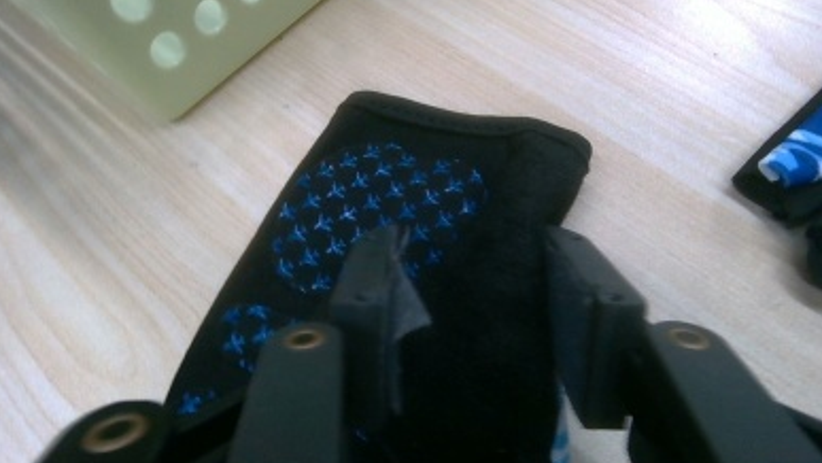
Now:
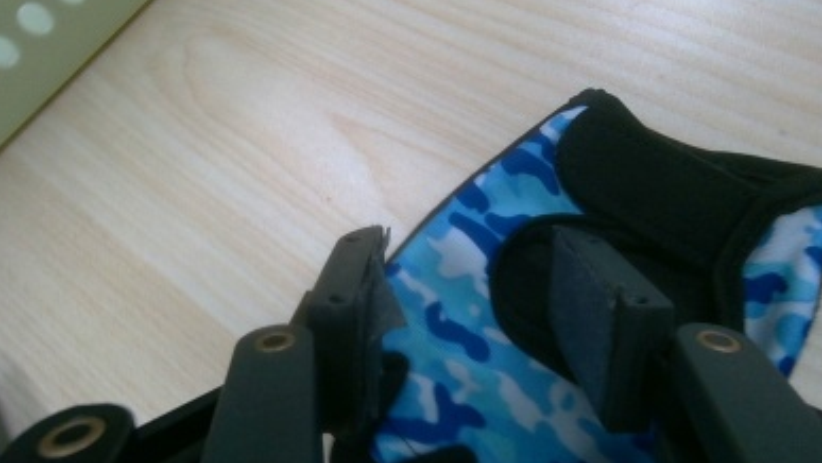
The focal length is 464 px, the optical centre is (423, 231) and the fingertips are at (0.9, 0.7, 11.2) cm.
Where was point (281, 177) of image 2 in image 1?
[658, 32]
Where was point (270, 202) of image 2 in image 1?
[653, 52]
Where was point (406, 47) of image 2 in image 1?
out of view
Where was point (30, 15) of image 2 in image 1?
out of view
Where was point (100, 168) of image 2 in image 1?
[458, 9]
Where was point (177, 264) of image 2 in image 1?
[564, 96]
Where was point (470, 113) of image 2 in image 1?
out of view
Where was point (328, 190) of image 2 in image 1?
[712, 46]
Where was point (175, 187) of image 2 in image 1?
[544, 30]
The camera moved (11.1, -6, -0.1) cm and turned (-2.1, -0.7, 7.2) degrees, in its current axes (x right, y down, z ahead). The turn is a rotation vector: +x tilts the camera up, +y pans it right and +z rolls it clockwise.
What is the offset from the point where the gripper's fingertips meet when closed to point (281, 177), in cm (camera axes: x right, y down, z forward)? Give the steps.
In image 1: (658, 32)
Lens distortion: small
With the camera's turn undone = (658, 32) rotated by (2.1, 0.7, -7.2) degrees = (641, -19)
Parallax in x = 641 - 281 = 360 px
Pixels from centre = 641 - 423 = 218 px
Depth = (focal length * move right - pixels from centre * move ahead) / parallax = (464 * 11.1 - 218 * (-0.1)) / 360 = (5150.4 - (-21.8)) / 360 = 5172.2 / 360 = 14.4 cm
Right of the camera = (x - centre x) * depth / focal length = (281 - 423) * 14.4 / 464 = -4.4 cm
Down from the camera = (y - centre y) * depth / focal length = (177 - 231) * 14.4 / 464 = -1.7 cm
From the fingertips = (right, down, depth) - fingertips = (-4.4, -1.7, 14.4) - (0.9, 0.7, 11.2) = (-5.3, -2.4, 3.2) cm
Between the fingers? no
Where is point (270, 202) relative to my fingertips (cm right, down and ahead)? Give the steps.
In image 1: (653, 52)
Lens distortion: small
With the camera's turn undone = (653, 52) rotated by (2.1, 0.7, -7.2) degrees = (638, 2)
Parallax in x = 638 - 270 = 368 px
Pixels from centre = 638 - 423 = 215 px
Depth = (focal length * move right - pixels from centre * move ahead) / parallax = (464 * 11.1 - 215 * (-0.1)) / 368 = (5150.4 - (-21.5)) / 368 = 5171.9 / 368 = 14.1 cm
Right of the camera = (x - centre x) * depth / focal length = (270 - 423) * 14.1 / 464 = -4.6 cm
Down from the camera = (y - centre y) * depth / focal length = (202 - 231) * 14.1 / 464 = -0.9 cm
From the fingertips = (right, down, depth) - fingertips = (-4.6, -0.9, 14.1) - (0.9, 0.7, 11.2) = (-5.5, -1.6, 2.9) cm
Between the fingers? no
